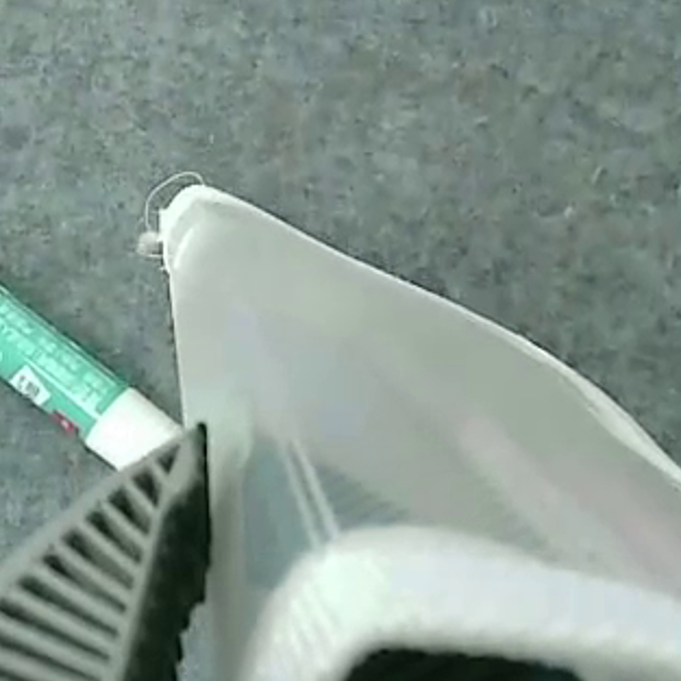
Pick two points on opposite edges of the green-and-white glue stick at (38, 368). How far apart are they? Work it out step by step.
Real size ≈ 2.0 cm
Endpoints: (20, 392), (65, 336)
Size in the image = √((65 − 20)² + (392 − 336)²) = 72 px
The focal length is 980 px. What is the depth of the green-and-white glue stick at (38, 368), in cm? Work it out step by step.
Depth = focal length × real size / size in the image = 980 × 2.0 / 72 = 27.2 cm
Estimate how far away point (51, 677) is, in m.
0.091
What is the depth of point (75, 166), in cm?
30.5
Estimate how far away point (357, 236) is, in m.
0.313
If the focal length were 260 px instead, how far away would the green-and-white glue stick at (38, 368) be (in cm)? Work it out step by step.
Depth = focal length × real size / size in the image = 260 × 2.0 / 72 = 7.2 cm
